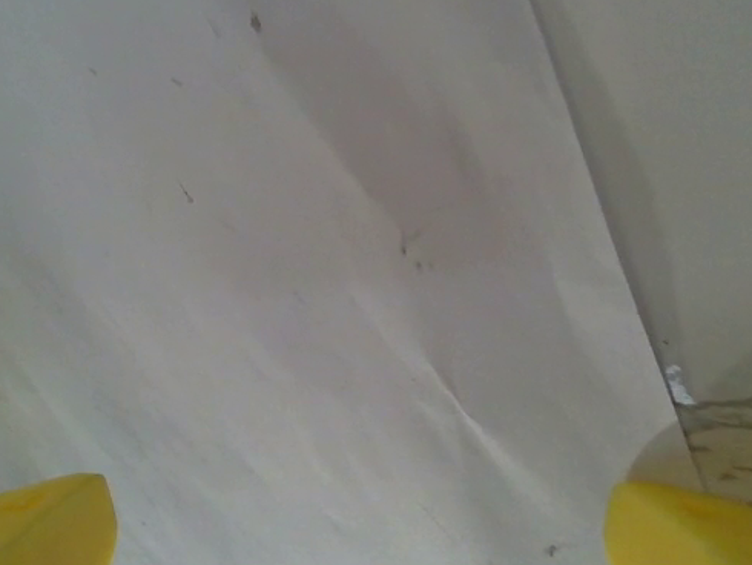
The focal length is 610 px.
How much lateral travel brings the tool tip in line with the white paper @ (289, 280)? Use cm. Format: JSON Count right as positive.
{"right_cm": -1.4}
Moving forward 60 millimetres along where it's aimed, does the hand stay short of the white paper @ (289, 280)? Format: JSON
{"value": false}
